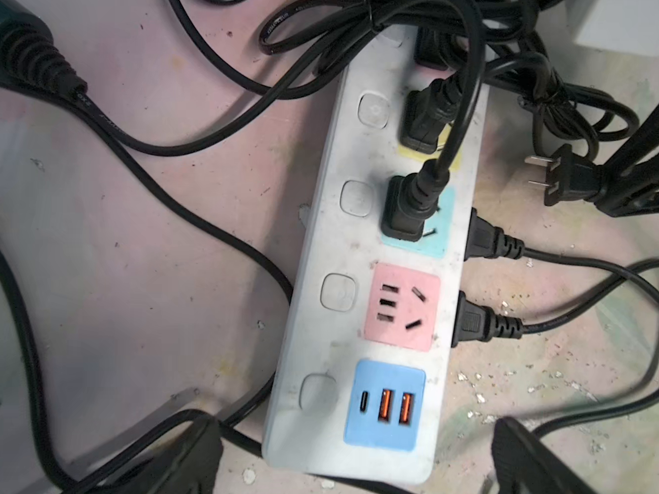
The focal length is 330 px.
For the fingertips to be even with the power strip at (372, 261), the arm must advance 6.6 cm.
